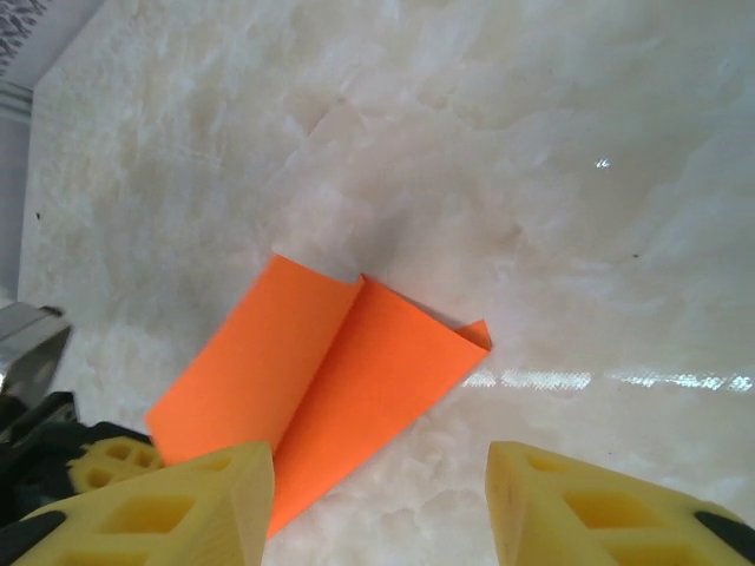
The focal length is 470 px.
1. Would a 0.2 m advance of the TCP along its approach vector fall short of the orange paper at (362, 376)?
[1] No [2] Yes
[1]
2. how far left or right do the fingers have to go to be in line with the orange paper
Left: 0.007 m
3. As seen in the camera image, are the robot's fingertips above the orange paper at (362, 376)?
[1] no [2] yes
[1]
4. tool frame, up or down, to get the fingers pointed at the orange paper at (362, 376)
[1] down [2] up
[1]
